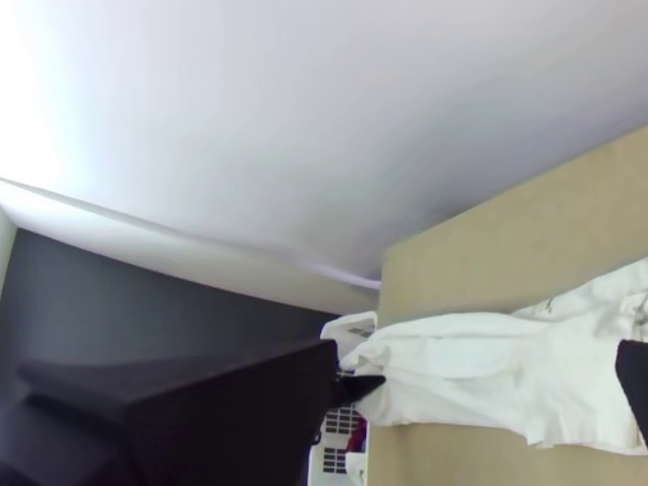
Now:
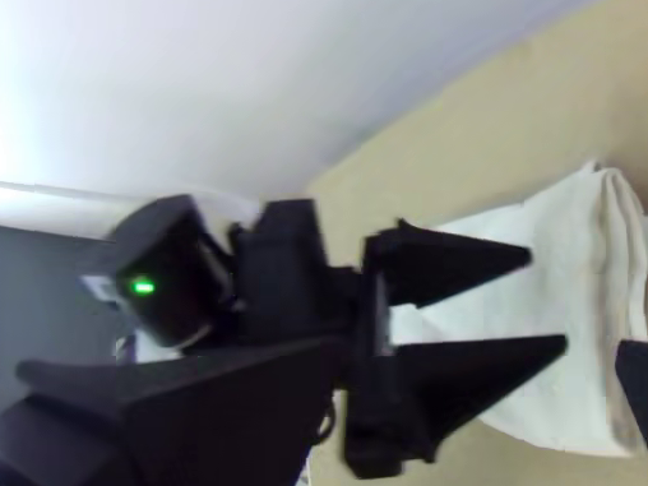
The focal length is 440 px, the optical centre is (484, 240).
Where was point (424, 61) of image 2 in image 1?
[509, 150]
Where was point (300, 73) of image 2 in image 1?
[397, 149]
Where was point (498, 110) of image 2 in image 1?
[581, 201]
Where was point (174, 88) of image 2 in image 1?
[274, 146]
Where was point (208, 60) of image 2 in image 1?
[314, 126]
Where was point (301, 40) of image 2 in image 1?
[405, 121]
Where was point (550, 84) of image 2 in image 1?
[627, 184]
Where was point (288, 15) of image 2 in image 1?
[399, 99]
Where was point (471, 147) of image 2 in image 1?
[556, 231]
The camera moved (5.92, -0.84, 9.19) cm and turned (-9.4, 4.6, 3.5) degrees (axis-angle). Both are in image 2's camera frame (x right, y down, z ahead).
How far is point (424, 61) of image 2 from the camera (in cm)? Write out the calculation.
In image 1: (509, 150)
Lens distortion: too large to triangulate
Estimated depth ≈ 58.6 cm
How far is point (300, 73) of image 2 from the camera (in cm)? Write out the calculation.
In image 1: (397, 149)
Lens distortion: too large to triangulate
Estimated depth ≈ 57.8 cm
